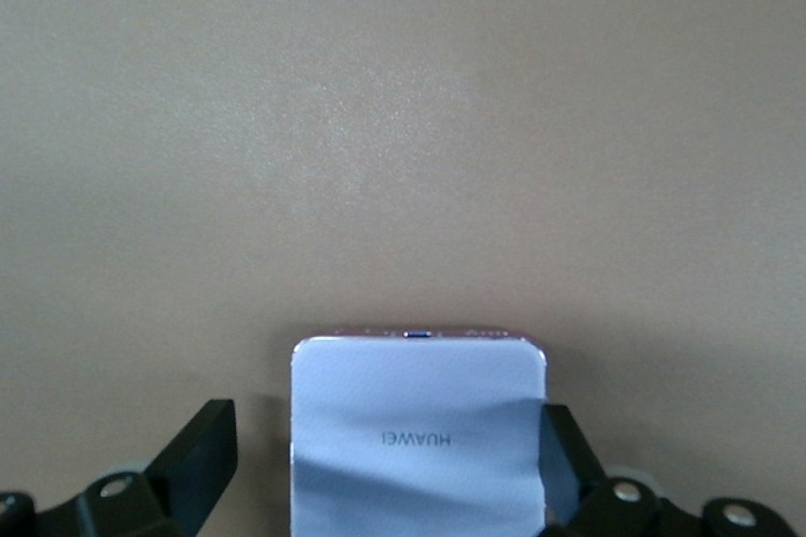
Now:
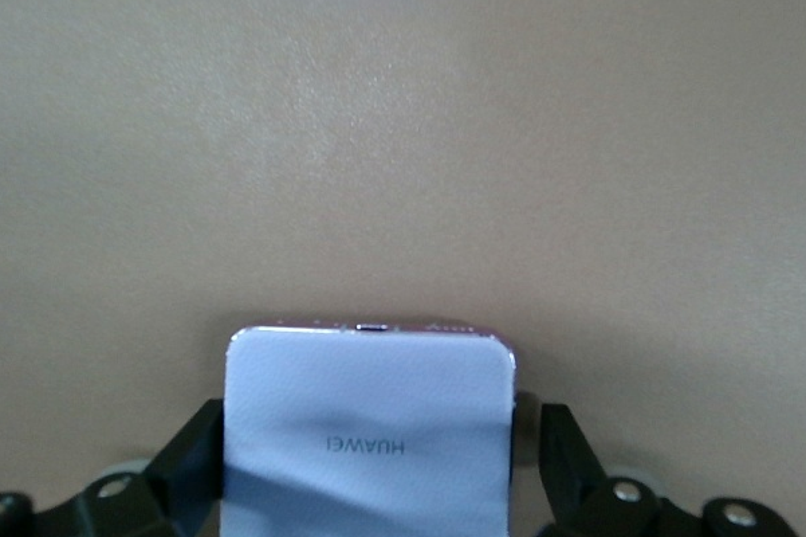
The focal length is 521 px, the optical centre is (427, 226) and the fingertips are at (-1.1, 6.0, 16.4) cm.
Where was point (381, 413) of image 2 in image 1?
[430, 410]
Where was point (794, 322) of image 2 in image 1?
out of view
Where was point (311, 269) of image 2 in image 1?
[355, 286]
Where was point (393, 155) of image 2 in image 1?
[418, 178]
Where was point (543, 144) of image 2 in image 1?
[553, 156]
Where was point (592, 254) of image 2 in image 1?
[607, 253]
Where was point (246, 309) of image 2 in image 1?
[301, 325]
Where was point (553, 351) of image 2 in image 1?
[578, 343]
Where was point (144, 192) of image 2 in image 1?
[205, 231]
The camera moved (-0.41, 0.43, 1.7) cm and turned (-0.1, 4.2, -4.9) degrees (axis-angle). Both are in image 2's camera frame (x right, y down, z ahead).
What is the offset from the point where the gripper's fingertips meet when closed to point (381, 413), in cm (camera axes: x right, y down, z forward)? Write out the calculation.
In image 1: (430, 410)
Lens distortion: small
Without the rotation = (430, 410) rotated by (0.1, -4.2, 4.9) degrees = (376, 408)
Parallax in x = 376 − 381 = -5 px, too small to triangulate
Depth by eye ≈ 12.9 cm
Right of the camera = (x − centre x) × depth ÷ focal length = (381 − 427) × 12.9 ÷ 521 = -1.1 cm
Down from the camera = (y − centre y) × depth ÷ focal length = (413 − 226) × 12.9 ÷ 521 = 4.6 cm
From the fingertips = (right, down, depth) − fingertips = (-1.1, 4.6, 12.9) − (-1.1, 6.0, 16.4) = (0.0, -1.4, -3.5) cm
Between the fingers? maybe
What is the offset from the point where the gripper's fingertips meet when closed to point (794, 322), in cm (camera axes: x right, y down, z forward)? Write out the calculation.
In image 1: out of view, so can't triangulate
Depth by eye ≈ 15.3 cm
Right of the camera = (x − centre x) × depth ÷ focal length = (794 − 427) × 15.3 ÷ 521 = 10.8 cm
Down from the camera = (y − centre y) × depth ÷ focal length = (322 − 226) × 15.3 ÷ 521 = 2.8 cm
From the fingertips = (right, down, depth) − fingertips = (10.8, 2.8, 15.3) − (-1.1, 6.0, 16.4) = (11.9, -3.2, -1.1) cm
Between the fingers? no
